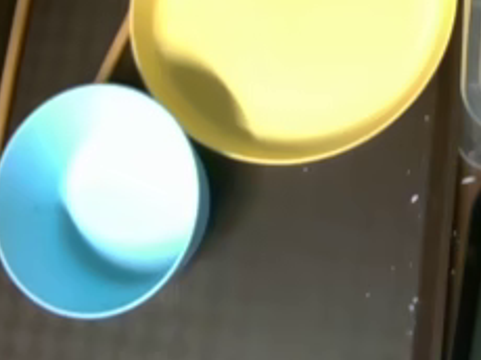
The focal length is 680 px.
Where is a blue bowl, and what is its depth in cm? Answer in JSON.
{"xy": [99, 206], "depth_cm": 39.7}
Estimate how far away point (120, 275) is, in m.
0.38
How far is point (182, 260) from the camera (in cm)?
34.4
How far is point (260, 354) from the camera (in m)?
0.36
